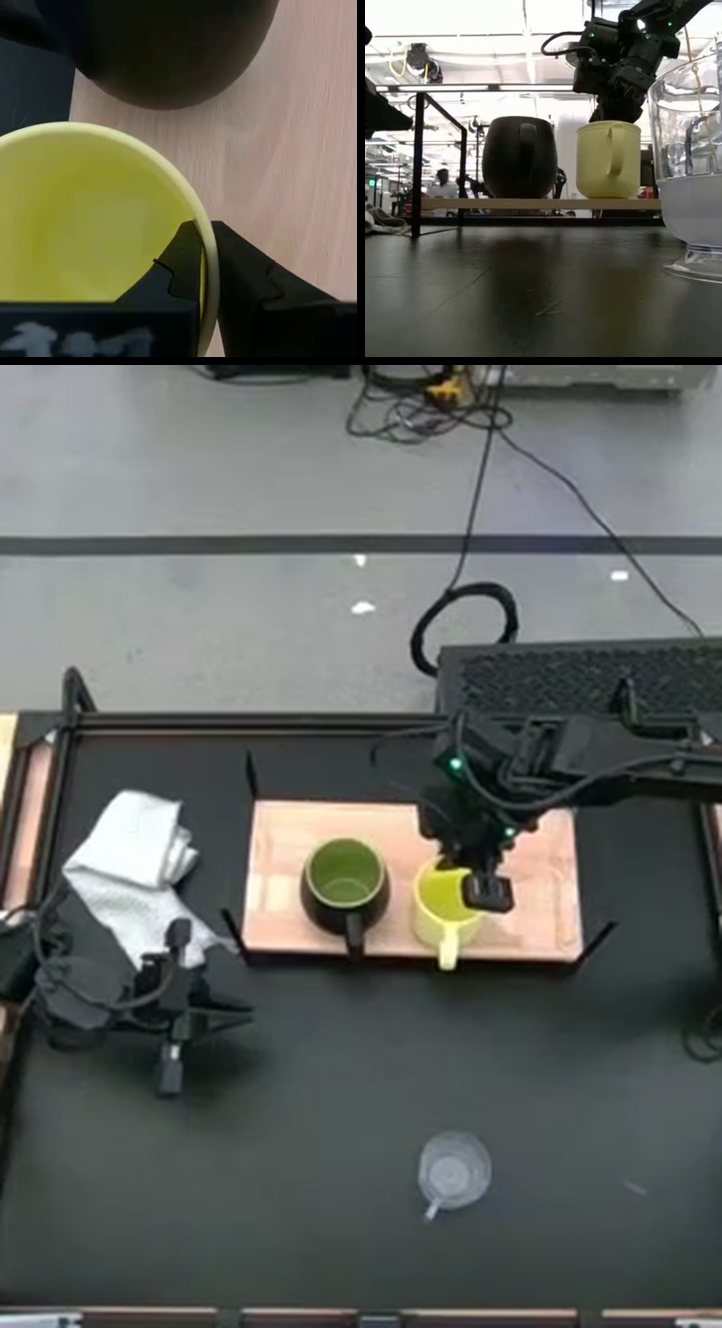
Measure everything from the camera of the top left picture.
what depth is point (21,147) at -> 0.090 meters.
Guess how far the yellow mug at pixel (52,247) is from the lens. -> 0.133 meters.
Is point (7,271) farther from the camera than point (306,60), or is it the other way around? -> Point (306,60).
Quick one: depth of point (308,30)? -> 0.187 meters.
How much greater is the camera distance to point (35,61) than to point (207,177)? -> 0.059 meters.
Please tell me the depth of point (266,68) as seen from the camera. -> 0.185 meters.
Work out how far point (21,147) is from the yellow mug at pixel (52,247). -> 0.058 meters.
